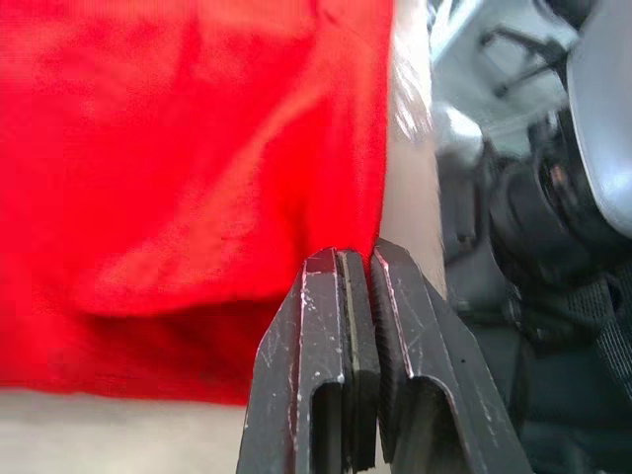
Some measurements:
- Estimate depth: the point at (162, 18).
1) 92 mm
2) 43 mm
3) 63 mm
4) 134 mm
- 4) 134 mm
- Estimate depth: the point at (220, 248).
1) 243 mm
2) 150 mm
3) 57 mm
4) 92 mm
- 4) 92 mm
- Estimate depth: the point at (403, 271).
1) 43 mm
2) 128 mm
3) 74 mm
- 3) 74 mm
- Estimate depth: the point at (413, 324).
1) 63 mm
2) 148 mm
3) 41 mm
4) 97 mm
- 1) 63 mm
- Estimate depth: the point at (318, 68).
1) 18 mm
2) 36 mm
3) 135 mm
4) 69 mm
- 3) 135 mm
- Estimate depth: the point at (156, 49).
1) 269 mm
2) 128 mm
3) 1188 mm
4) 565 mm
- 2) 128 mm
